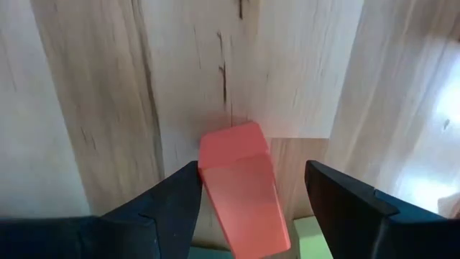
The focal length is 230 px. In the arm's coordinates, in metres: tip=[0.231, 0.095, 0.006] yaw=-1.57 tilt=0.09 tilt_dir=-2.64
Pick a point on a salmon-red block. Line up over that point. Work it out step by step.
Salmon-red block: pixel (241, 191)
Going straight down, the gripper lands at: (258, 170)
Error right in the picture ≈ -0.009 m
Error up in the picture ≈ -0.001 m
Picture right, in the arm's axes = (cos(yaw), sin(yaw)) = (cos(-1.57), sin(-1.57)) = (0.001, -1.000)
Picture up, in the arm's axes = (-sin(yaw), cos(yaw)) = (1.000, 0.001)
Move = error right · picture right + error up · picture up = -0.009 · (0.001, -1.000) + (-0.001) · (1.000, 0.001) = (-0.001, 0.009) m
New position = tip + move = (0.231, 0.095) + (-0.001, 0.009) = (0.230, 0.104) m
Length of the move = √((-0.001)² + 0.009²) = 0.009 m
Lined up before moving (within 0.02 m)? 0.009 < 0.02, so yes
